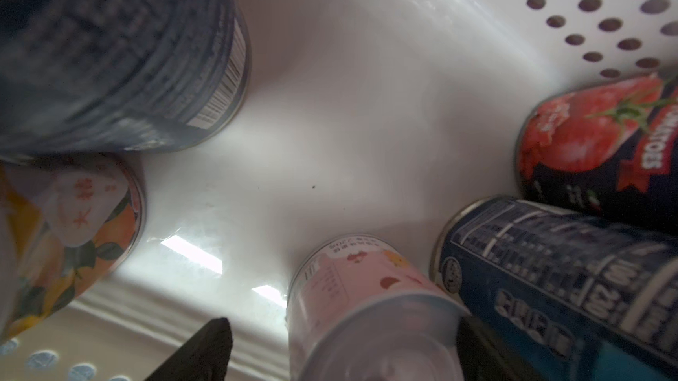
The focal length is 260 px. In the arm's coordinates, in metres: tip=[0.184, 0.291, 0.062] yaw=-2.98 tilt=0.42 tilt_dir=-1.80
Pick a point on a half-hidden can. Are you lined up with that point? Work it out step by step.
Half-hidden can: pixel (372, 321)
Where the gripper would land: (341, 334)
Gap right in the picture ≈ 0.008 m
Gap up in the picture ≈ 0.010 m
Picture right, in the arm's axes = (cos(yaw), sin(yaw)) = (cos(-2.98), sin(-2.98)) = (-0.987, -0.161)
Picture up, in the arm's axes = (-sin(yaw), cos(yaw)) = (0.161, -0.987)
Move = gap right * picture right + gap up * picture up = 0.008 * (-0.987, -0.161) + 0.010 * (0.161, -0.987) = (-0.006, -0.011) m
Goal = tip + move = (0.184, 0.291) + (-0.006, -0.011) = (0.178, 0.280) m
Length of the move = sqrt((-0.006)^2 + (-0.011)^2) = 0.013 m
Lined up (within 0.02 m)? 0.013 < 0.02, so yes
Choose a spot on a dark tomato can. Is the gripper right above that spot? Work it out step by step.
Dark tomato can: pixel (618, 154)
Where the gripper would land: (341, 334)
Gap right in the picture ≈ 0.114 m
Gap up in the picture ≈ 0.061 m
Picture right, in the arm's axes = (cos(yaw), sin(yaw)) = (cos(-2.98), sin(-2.98)) = (-0.987, -0.161)
Picture up, in the arm's axes = (-sin(yaw), cos(yaw)) = (0.161, -0.987)
Move = gap right * picture right + gap up * picture up = 0.114 * (-0.987, -0.161) + 0.061 * (0.161, -0.987) = (-0.103, -0.079) m
Goal = tip + move = (0.184, 0.291) + (-0.103, -0.079) = (0.081, 0.212) m
Length of the move = sqrt((-0.103)^2 + (-0.079)^2) = 0.130 m
Lined up (within 0.02 m)? 0.130 >= 0.02, so no
